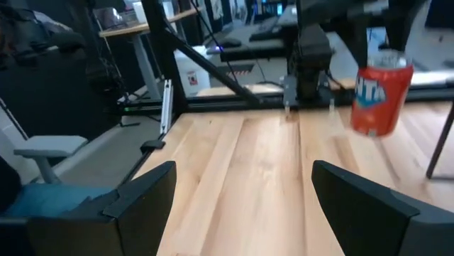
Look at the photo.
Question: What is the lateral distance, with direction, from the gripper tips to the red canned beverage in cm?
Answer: right: 19.9 cm

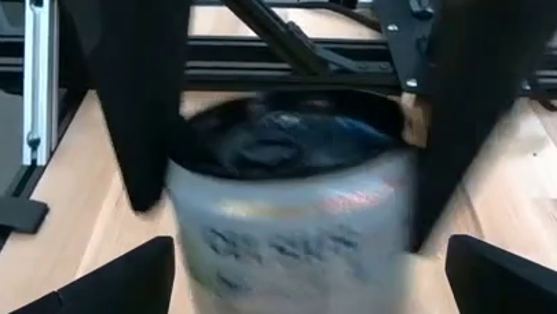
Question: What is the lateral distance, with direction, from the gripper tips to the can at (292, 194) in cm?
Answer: left: 0.7 cm

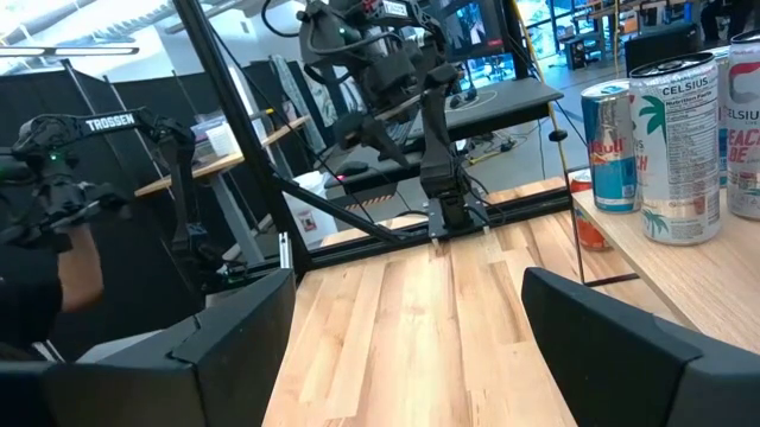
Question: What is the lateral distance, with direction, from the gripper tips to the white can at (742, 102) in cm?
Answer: right: 28.4 cm

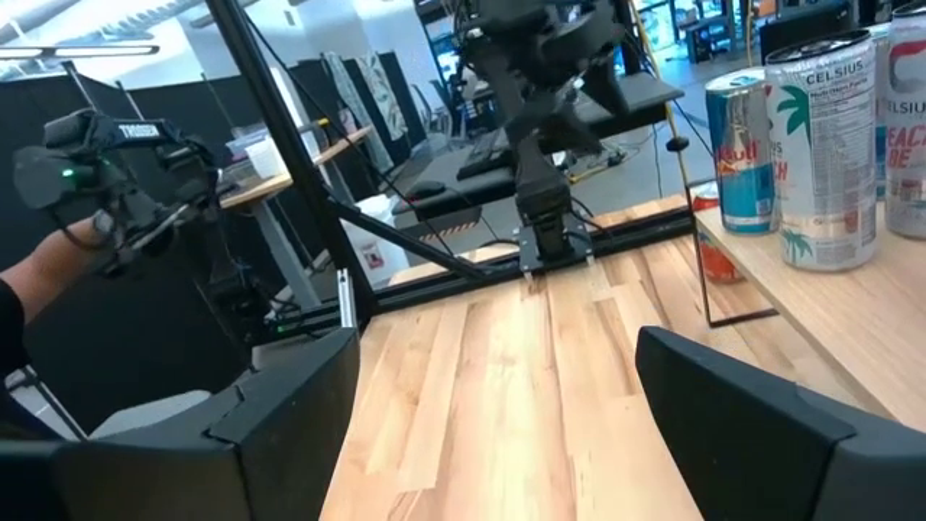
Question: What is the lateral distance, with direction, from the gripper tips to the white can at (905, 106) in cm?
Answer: right: 28.3 cm

